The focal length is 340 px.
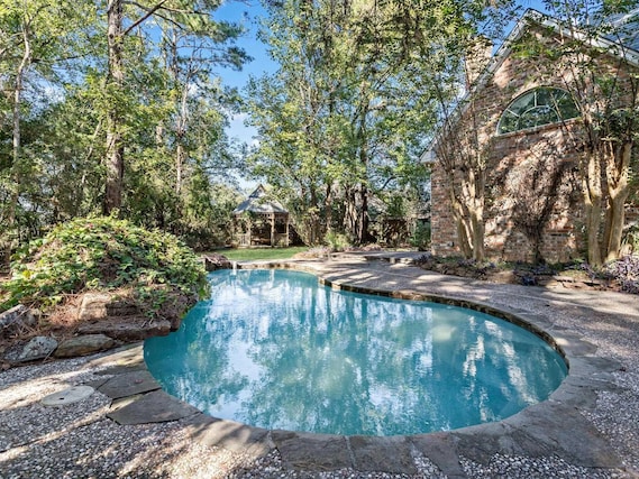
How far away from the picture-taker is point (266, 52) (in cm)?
1962

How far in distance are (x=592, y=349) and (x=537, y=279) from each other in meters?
4.54

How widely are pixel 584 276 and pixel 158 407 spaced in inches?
332

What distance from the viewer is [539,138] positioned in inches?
381

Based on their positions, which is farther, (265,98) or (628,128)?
(265,98)

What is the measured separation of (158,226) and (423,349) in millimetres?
16342

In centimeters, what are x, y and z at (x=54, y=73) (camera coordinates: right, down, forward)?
(-984, -617, 1275)

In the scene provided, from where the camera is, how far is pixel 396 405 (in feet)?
10.9

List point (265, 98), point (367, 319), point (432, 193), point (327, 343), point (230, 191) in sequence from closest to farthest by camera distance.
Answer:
point (327, 343) → point (367, 319) → point (432, 193) → point (265, 98) → point (230, 191)

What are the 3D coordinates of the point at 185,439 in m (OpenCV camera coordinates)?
(-0.83, 1.25, 2.14)

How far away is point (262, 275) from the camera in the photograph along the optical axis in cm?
1220

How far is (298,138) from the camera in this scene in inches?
683

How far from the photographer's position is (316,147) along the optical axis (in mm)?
17504

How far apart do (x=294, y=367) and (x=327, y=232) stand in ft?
50.2

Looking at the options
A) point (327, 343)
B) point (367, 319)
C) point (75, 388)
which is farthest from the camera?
point (367, 319)

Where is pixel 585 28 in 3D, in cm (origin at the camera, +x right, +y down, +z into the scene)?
(563, -446, 712)

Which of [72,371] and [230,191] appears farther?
[230,191]

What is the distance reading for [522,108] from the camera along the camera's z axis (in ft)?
32.8

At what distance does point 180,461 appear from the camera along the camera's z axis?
6.27ft

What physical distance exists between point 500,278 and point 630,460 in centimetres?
705

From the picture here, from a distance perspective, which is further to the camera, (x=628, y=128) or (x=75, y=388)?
(x=628, y=128)

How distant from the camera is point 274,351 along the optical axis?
5.02m

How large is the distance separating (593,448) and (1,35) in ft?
46.8
